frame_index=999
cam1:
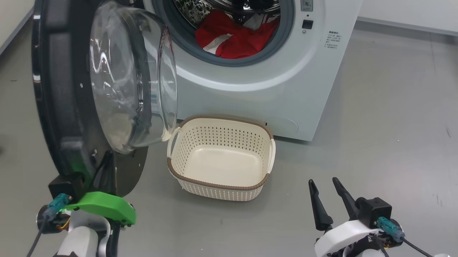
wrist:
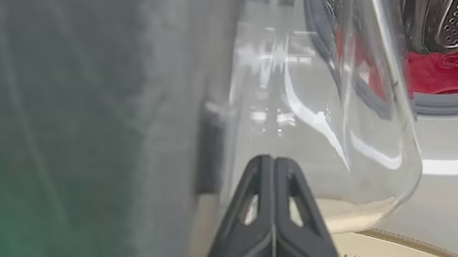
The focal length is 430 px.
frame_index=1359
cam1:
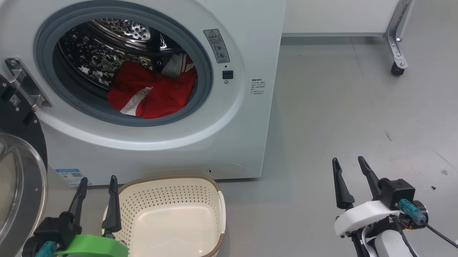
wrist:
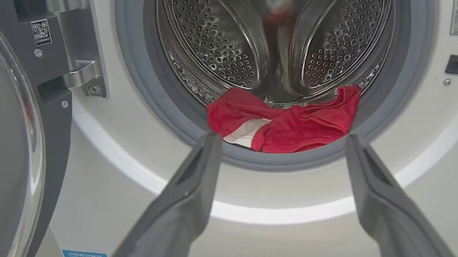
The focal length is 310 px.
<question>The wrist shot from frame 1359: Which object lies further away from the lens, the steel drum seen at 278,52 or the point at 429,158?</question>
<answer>The steel drum seen at 278,52.</answer>
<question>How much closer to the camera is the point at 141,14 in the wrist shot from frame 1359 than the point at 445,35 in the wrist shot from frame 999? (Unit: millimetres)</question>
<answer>426 mm.</answer>
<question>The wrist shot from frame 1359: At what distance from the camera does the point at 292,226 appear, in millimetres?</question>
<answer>412 mm.</answer>
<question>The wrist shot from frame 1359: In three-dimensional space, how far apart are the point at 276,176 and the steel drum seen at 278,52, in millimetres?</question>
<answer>339 mm.</answer>
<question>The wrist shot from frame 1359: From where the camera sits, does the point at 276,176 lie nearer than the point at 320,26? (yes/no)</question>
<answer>Yes.</answer>
